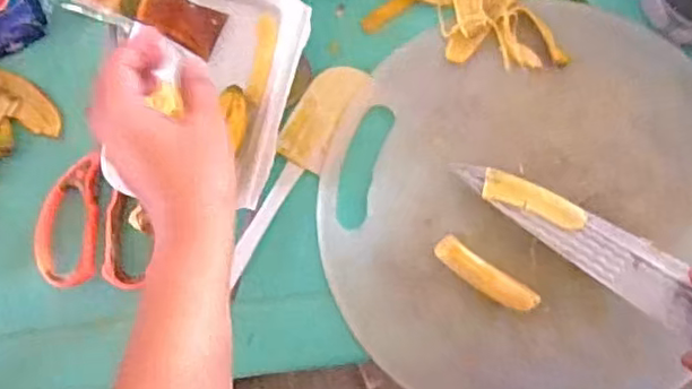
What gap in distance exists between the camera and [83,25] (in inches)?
22.17

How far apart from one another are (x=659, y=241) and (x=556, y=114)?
112mm

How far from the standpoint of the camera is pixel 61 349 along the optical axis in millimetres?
541

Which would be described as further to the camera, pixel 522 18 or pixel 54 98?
pixel 54 98

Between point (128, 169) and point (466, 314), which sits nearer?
point (128, 169)

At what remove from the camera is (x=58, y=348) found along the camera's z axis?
0.542 m

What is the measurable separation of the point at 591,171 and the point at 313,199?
0.201m

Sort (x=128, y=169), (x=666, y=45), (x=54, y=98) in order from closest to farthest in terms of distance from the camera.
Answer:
(x=128, y=169) < (x=666, y=45) < (x=54, y=98)

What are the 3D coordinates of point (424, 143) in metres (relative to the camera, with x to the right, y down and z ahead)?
(0.058, -0.038, 0.522)

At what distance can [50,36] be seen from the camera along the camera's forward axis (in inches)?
22.17

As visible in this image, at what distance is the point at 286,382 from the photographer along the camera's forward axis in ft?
4.102

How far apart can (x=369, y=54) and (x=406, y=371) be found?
23.7 cm

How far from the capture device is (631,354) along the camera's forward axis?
49.1cm

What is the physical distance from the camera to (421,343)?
0.521 metres

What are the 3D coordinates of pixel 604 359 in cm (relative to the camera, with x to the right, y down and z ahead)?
(18.0, 11.4, 49.6)

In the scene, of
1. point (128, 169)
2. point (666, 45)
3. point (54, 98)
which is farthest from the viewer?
point (54, 98)

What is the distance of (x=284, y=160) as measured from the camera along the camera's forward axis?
53.8 centimetres

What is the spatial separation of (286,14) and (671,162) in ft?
0.967

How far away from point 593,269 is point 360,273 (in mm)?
162

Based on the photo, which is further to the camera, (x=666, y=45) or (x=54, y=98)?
(x=54, y=98)

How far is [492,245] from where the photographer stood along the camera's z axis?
508 mm

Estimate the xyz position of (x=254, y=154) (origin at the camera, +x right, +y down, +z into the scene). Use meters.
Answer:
(-0.067, -0.030, 0.527)

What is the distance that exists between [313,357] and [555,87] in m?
0.266
